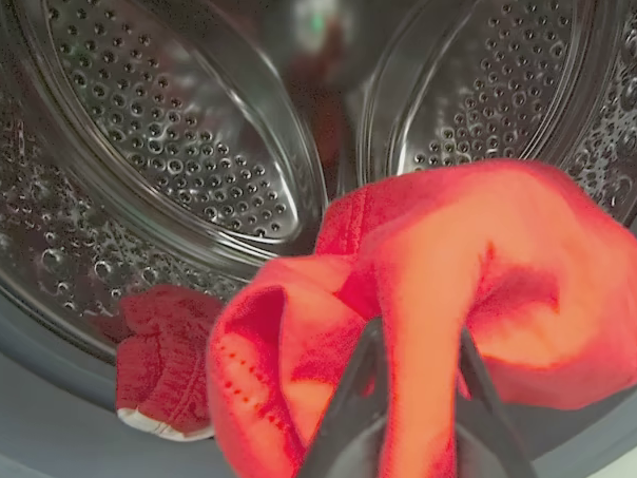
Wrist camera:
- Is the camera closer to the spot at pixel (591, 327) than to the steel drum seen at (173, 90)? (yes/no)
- Yes
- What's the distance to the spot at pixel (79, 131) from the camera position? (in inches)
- 20 in or so.
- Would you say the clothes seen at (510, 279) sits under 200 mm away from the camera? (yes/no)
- Yes
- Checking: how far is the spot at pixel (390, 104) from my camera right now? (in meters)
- Roughly 0.45 m from the viewpoint.
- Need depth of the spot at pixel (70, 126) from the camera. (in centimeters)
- I'd estimate 49 cm.
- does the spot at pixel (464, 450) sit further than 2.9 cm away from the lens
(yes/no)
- Yes
